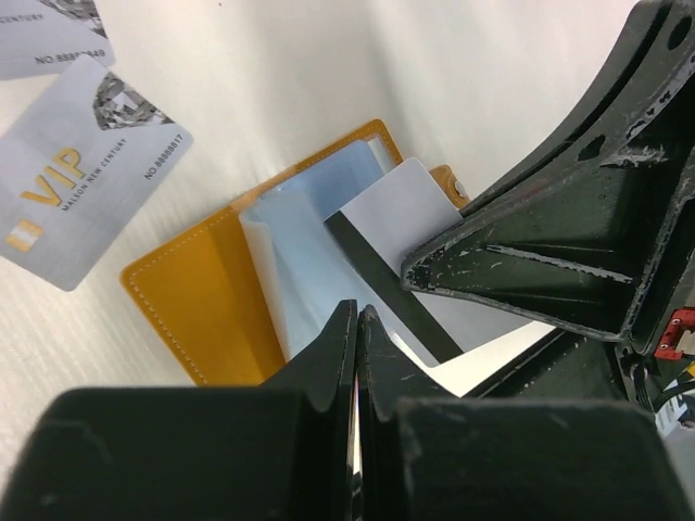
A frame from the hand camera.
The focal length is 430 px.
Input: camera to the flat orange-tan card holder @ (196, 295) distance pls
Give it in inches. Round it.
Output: 8 in.
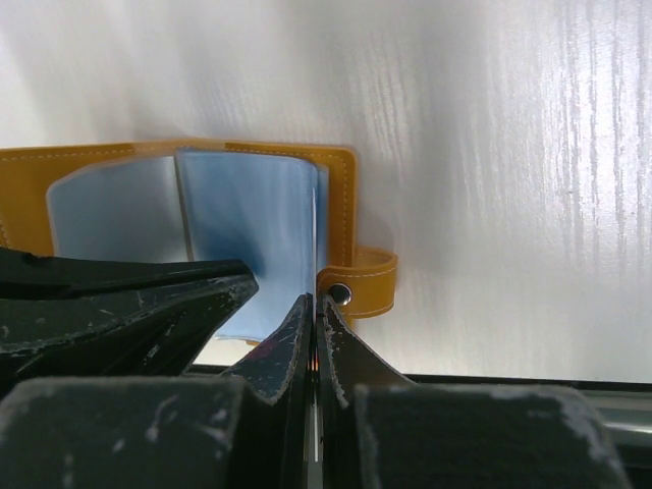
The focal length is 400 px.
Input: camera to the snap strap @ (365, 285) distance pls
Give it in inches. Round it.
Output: 6 in.
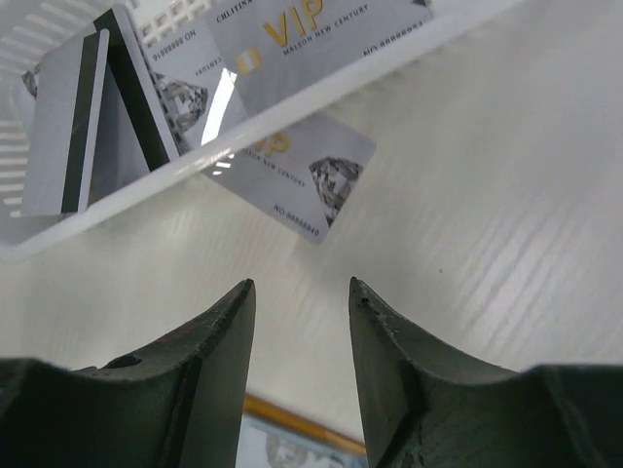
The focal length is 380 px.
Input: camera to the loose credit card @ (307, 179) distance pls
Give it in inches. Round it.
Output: 7 in.
